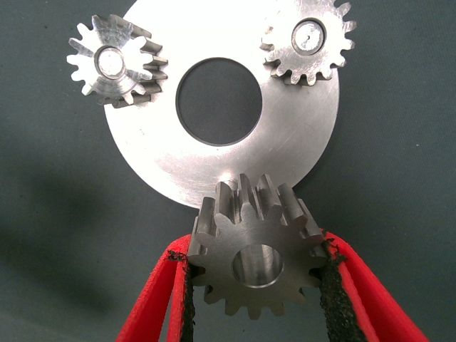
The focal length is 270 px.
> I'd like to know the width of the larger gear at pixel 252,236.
about 3.9 cm
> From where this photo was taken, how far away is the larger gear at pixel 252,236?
about 7.7 cm
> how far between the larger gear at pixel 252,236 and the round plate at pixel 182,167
about 10.5 cm
